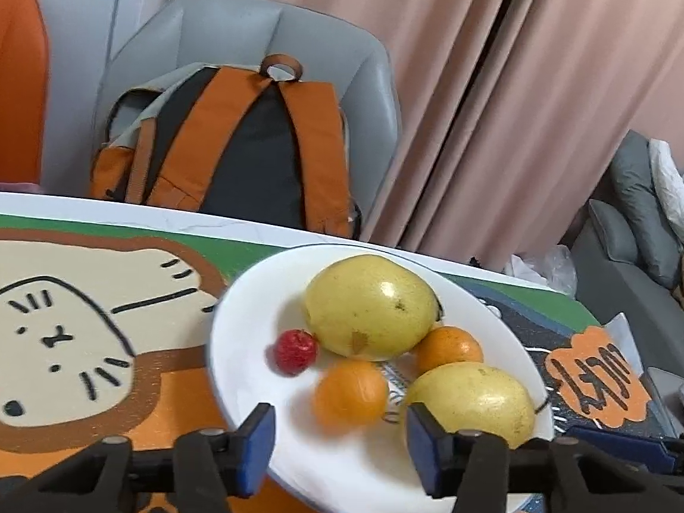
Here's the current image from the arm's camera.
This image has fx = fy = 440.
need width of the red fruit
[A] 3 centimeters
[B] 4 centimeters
[A]
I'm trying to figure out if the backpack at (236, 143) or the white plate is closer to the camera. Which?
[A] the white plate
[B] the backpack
[A]
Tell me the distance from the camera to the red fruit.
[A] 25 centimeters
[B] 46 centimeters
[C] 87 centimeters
[A]
